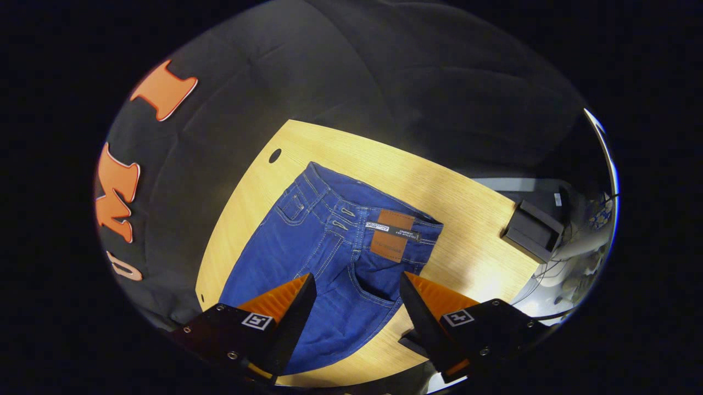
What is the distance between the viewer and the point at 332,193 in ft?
0.903

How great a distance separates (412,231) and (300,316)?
0.136m

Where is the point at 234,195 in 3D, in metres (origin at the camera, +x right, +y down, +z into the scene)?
(-0.401, -0.029, 0.492)

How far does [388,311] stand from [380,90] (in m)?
0.690

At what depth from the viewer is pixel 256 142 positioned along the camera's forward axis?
1.556ft

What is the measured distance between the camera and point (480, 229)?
163mm

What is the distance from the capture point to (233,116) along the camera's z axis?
0.343 m

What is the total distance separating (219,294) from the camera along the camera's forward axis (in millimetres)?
359

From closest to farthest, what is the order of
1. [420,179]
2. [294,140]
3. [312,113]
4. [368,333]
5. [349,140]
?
[368,333] → [420,179] → [349,140] → [294,140] → [312,113]

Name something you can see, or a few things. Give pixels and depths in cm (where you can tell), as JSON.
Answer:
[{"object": "table", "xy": [472, 241], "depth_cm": 16.3}, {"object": "waist", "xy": [379, 219], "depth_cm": 19.5}, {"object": "dark box", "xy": [530, 230]}]

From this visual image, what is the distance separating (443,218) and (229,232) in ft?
1.758

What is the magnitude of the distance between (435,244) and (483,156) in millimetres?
785

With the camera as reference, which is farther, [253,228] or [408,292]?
[253,228]

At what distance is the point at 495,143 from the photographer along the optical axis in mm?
535

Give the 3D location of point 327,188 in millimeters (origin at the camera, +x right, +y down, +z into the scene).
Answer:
(-42, -27, 283)

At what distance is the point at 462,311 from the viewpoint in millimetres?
61

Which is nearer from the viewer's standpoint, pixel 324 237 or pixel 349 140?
pixel 324 237

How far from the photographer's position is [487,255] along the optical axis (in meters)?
0.145
